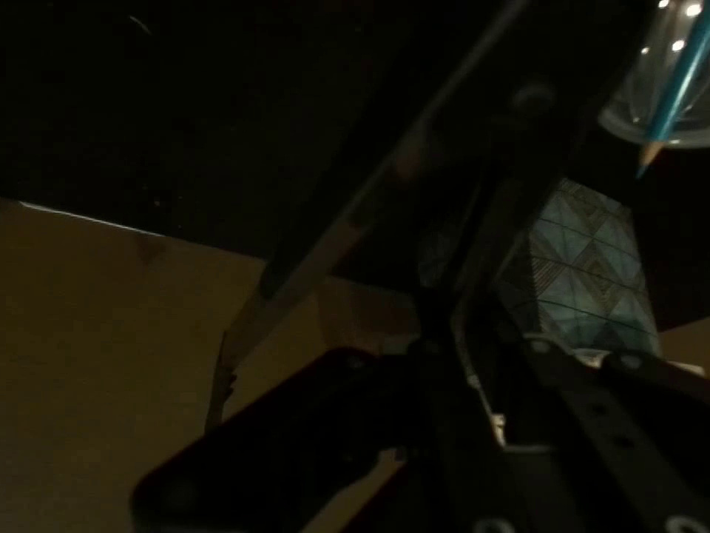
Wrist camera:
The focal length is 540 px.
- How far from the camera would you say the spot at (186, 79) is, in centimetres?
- Around 29.8 centimetres.
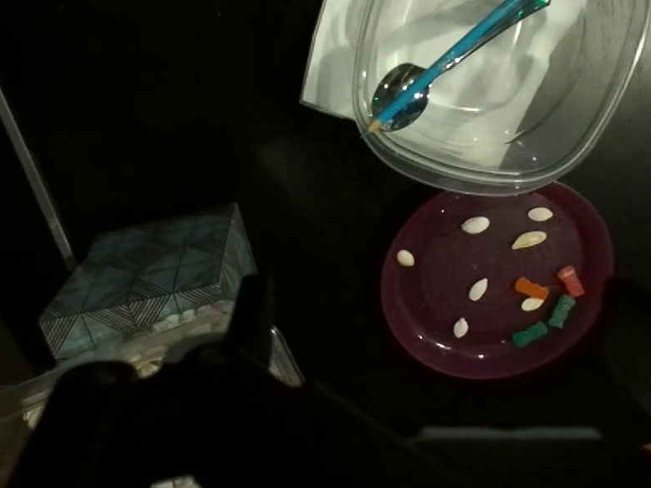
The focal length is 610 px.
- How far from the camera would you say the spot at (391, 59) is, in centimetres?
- Around 41.9 centimetres.
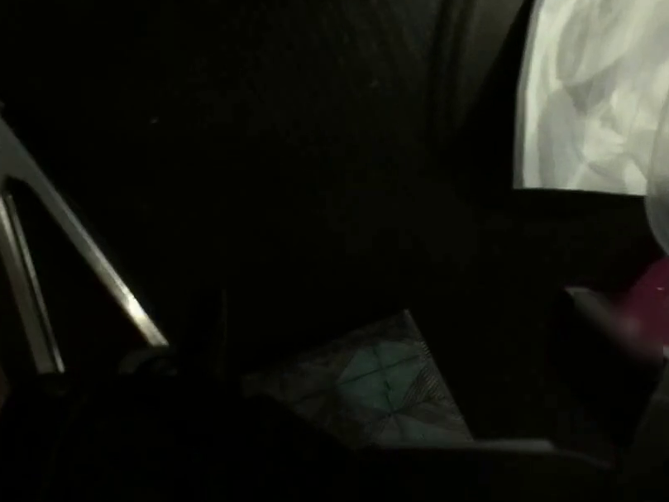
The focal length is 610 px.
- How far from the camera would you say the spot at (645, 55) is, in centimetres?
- Around 30.1 centimetres.
